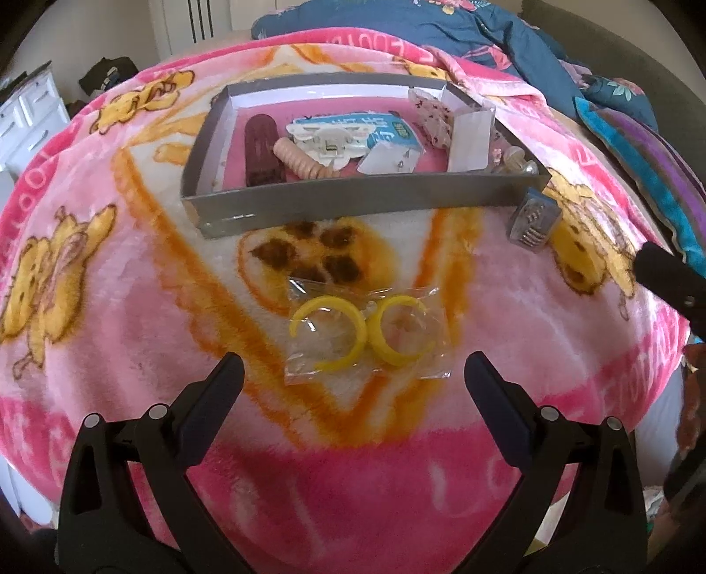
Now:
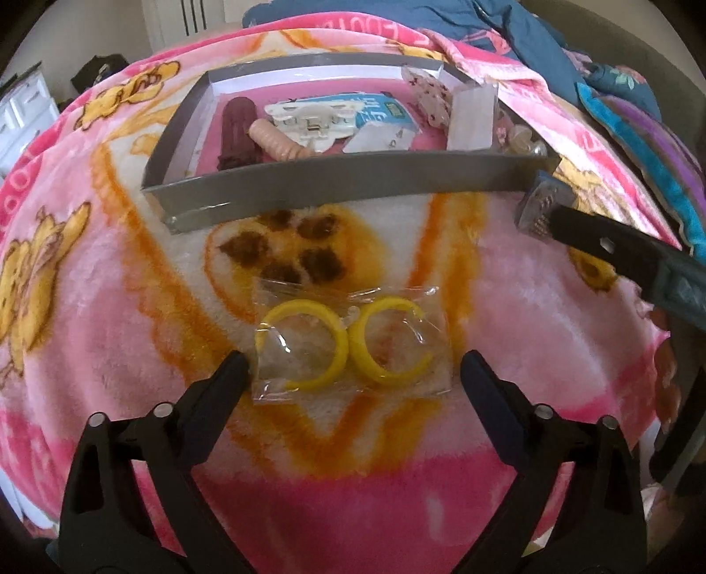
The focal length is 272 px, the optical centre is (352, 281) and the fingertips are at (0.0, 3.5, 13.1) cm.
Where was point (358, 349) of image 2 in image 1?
[375, 337]
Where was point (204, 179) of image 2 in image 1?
[240, 192]
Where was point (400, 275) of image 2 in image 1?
[408, 277]
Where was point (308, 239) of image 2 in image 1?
[330, 247]
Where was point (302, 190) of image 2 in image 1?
[323, 205]
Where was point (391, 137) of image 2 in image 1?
[399, 158]
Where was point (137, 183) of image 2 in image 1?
[165, 190]
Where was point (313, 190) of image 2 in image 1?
[333, 205]
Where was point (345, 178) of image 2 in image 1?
[360, 196]
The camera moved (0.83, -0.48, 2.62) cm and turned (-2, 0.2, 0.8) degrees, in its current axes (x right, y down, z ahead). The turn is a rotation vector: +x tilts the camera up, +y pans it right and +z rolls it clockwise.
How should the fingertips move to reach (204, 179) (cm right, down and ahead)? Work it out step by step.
Match in image 1: (240, 192)
Lens distortion: too large to triangulate
Depth by eye ≈ 11.6 cm
Right of the camera ≈ -7.5 cm
Down from the camera ≈ -5.2 cm
From the fingertips = (right, down, depth) - fingertips = (-7.5, -5.2, 11.6) - (0.0, 3.5, 13.1) = (-7.5, -8.7, -1.5) cm
Is that point where the fingertips would close? no
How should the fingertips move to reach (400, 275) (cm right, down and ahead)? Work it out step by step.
Match in image 1: (408, 277)
Lens distortion: small
Without the rotation = (408, 277) rotated by (2, -0.2, -0.8) degrees = (407, 267)
Parallax in y = 267 - 275 = -8 px, too small to triangulate
Depth by eye ≈ 13.4 cm
Right of the camera = (x - centre x) · depth / focal length = (400 - 352) · 13.4 / 272 = 2.4 cm
Down from the camera = (y - centre y) · depth / focal length = (275 - 281) · 13.4 / 272 = -0.3 cm
From the fingertips = (right, down, depth) - fingertips = (2.4, -0.3, 13.4) - (0.0, 3.5, 13.1) = (2.4, -3.8, 0.3) cm
Is that point where the fingertips would close? no
